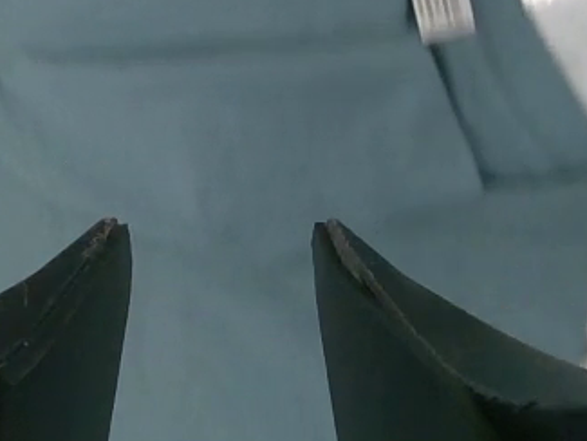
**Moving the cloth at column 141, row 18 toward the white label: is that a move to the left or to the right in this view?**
Right

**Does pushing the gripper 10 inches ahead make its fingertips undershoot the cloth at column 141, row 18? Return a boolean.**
False

